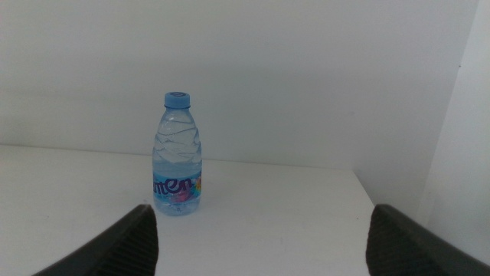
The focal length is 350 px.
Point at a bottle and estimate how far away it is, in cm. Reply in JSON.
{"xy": [178, 162], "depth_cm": 44.6}
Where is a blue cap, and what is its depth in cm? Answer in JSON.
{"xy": [178, 99], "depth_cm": 43.2}
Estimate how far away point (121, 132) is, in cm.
64.9
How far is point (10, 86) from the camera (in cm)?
62.0
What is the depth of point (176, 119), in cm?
43.6
